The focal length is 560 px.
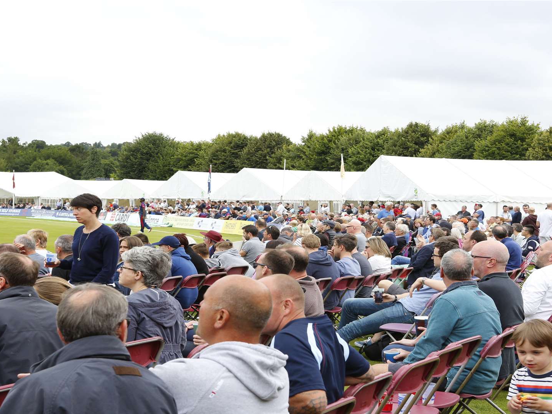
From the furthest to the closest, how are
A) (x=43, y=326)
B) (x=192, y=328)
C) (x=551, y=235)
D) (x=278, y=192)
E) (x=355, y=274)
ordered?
1. (x=278, y=192)
2. (x=551, y=235)
3. (x=355, y=274)
4. (x=192, y=328)
5. (x=43, y=326)

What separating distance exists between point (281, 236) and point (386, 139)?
182 feet

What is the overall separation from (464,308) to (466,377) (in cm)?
54

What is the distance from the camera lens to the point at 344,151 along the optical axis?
66.8m

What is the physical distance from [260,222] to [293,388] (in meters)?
10.0

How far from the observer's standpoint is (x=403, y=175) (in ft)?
92.4

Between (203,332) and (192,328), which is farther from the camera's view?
(192,328)

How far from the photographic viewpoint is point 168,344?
4478 mm

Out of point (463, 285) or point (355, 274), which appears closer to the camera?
point (463, 285)

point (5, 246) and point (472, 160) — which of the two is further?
point (472, 160)

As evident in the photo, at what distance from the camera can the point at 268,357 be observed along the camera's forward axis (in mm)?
2221

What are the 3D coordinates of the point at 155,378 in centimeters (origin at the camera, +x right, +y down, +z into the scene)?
(-44, 62, 202)

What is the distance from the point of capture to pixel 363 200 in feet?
101

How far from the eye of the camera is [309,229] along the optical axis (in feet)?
36.5

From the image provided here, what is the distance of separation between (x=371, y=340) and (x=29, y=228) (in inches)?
1121

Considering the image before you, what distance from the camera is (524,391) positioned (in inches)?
138

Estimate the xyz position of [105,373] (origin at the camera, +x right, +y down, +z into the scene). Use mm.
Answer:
(-589, 575, 1932)

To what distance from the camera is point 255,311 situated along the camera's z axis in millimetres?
2342

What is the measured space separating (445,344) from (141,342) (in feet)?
7.77

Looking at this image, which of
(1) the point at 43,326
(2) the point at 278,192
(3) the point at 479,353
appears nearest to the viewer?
(1) the point at 43,326

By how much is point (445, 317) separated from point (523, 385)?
36.7 inches

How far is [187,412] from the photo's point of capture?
211 cm

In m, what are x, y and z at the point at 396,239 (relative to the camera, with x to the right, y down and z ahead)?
(2.82, 0.76, 12.97)
